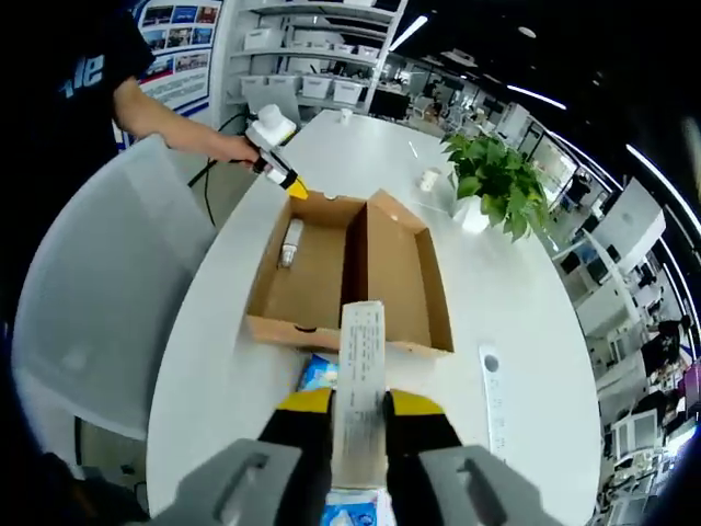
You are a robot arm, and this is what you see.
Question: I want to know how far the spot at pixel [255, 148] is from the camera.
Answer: About 33.2 cm.

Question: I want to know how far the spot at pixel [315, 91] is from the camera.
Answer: About 164.5 cm.

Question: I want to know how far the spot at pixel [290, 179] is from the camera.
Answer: About 39.1 cm.

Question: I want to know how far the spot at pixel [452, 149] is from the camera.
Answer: About 58.9 cm.

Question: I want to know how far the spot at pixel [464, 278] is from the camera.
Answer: About 52.6 cm.

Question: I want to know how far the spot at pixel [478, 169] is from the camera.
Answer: About 49.9 cm.

